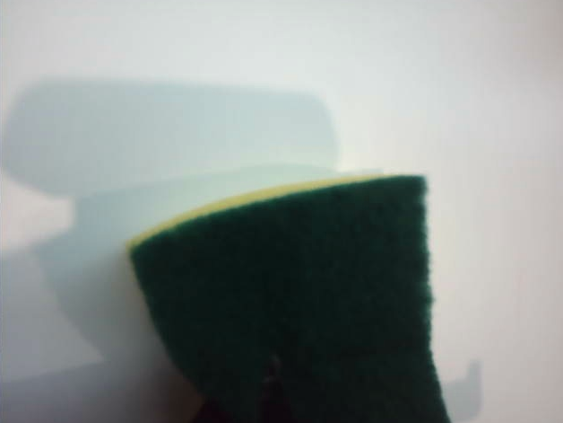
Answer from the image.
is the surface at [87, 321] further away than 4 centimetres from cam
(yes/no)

Yes

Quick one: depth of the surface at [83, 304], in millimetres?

102

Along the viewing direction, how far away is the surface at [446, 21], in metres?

0.138

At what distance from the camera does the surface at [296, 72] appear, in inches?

4.7

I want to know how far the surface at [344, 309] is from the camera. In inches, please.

3.7

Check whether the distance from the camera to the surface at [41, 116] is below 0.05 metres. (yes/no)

No

